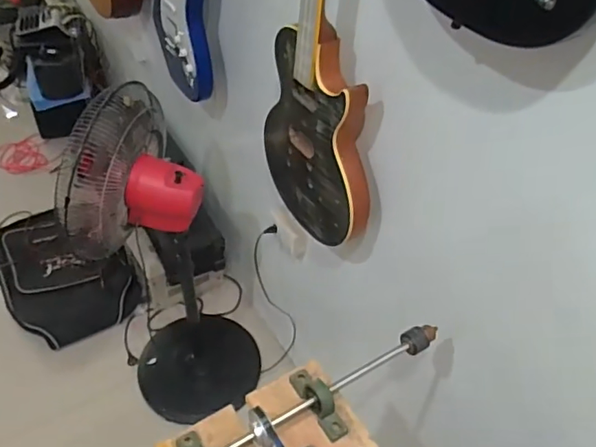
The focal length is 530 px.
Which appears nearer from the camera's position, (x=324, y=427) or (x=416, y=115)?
(x=324, y=427)

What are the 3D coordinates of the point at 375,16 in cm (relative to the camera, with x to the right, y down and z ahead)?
(13.0, -34.6, 88.4)

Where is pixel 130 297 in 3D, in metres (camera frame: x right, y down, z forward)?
(-0.604, 0.267, 1.903)

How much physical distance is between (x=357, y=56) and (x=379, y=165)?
0.691ft

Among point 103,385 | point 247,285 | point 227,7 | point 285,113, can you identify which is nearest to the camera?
point 285,113

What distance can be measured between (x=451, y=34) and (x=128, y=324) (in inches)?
58.79

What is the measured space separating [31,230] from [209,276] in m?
0.743

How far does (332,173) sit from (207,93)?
627mm

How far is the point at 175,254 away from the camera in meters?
1.373

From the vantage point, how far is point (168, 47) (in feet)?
4.841

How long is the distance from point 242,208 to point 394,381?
2.687 ft

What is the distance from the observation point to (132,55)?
2.150m

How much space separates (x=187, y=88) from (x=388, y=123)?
73.2cm

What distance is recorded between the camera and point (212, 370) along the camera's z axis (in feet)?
5.811

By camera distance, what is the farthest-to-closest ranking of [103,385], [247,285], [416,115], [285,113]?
1. [247,285]
2. [103,385]
3. [285,113]
4. [416,115]

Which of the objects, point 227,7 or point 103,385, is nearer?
point 227,7

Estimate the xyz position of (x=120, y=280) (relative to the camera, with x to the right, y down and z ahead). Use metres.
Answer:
(-0.652, 0.211, 1.934)

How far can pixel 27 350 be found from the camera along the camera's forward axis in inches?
69.92

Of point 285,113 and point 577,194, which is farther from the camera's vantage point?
point 285,113

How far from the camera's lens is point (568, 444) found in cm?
86.4

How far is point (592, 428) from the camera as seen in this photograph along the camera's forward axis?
82.5 centimetres

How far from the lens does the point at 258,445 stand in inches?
30.79

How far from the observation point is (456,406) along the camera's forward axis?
1.055 metres
